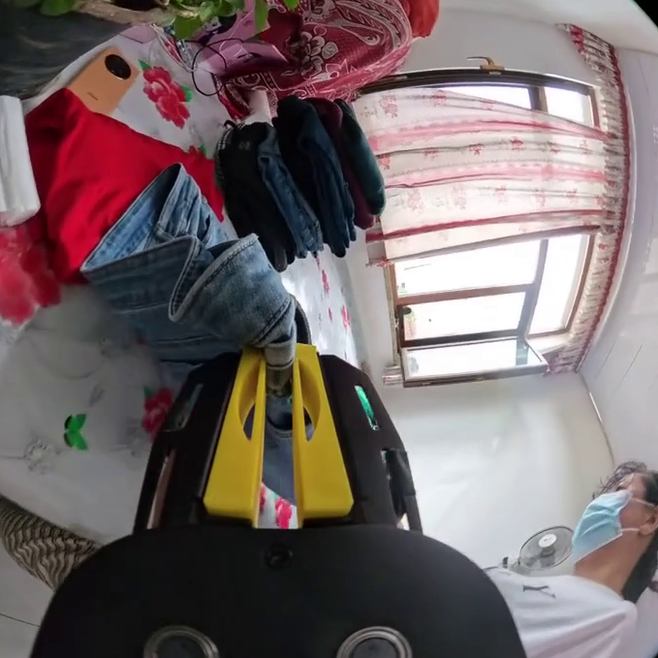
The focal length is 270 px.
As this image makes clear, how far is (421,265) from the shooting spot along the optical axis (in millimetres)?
2302

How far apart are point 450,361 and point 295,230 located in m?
2.63

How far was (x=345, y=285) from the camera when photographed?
82.41 inches

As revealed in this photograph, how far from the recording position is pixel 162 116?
0.32m

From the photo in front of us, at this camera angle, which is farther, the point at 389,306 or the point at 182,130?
the point at 389,306

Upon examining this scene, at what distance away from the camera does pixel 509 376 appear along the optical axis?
7.914ft

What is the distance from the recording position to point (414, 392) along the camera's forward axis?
2.85 metres

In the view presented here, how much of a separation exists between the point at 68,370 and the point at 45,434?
0.06m

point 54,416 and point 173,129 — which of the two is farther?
point 173,129

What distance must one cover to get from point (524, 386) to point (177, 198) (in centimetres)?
332.7

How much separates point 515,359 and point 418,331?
1.26 metres

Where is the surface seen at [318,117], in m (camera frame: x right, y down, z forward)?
(-0.005, -0.424, 0.459)

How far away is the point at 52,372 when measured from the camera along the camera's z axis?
15.4 centimetres

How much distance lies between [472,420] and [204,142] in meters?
2.96

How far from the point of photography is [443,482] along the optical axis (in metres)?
2.18

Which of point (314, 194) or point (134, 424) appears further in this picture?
point (314, 194)

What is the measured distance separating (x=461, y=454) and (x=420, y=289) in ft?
5.26

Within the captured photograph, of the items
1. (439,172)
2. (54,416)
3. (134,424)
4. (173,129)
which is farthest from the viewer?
(439,172)

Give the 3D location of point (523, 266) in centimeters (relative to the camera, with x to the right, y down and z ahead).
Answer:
(183.1, -59.0, 219.5)

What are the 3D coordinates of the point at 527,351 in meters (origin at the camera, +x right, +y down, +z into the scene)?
(2.254, 0.216, 2.667)

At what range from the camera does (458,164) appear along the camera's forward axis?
1486mm

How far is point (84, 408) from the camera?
181 millimetres

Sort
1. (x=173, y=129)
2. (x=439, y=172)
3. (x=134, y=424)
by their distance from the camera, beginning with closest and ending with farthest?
(x=134, y=424)
(x=173, y=129)
(x=439, y=172)
